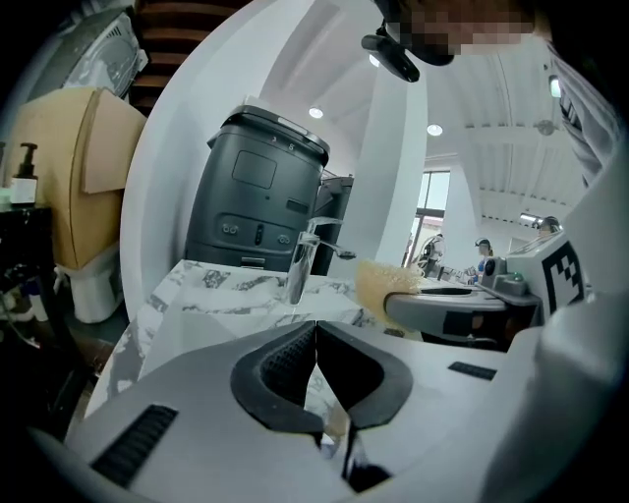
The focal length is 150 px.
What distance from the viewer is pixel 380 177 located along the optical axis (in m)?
0.565

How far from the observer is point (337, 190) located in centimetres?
101.2

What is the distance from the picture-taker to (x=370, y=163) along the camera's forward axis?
0.627m

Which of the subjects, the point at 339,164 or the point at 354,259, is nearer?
the point at 354,259

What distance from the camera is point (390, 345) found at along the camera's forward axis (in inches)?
2.51

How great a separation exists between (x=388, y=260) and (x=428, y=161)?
230.37 inches

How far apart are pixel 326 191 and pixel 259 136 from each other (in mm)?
644

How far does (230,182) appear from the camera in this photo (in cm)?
50.7

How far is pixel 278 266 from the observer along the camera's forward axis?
2.265 feet

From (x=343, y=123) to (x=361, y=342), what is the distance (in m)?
5.482

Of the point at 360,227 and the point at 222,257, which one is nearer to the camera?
the point at 222,257

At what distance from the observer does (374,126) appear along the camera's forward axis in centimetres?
62.2

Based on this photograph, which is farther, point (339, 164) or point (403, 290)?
point (339, 164)

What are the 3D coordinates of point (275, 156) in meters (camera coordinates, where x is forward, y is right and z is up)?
(0.568, -0.161, 0.401)

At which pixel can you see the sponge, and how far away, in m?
(388, 281), 0.136 m

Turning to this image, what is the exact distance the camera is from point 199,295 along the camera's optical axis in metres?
0.218

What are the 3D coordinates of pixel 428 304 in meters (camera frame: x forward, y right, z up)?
(0.097, 0.092, -0.044)

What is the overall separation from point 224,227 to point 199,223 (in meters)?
0.111
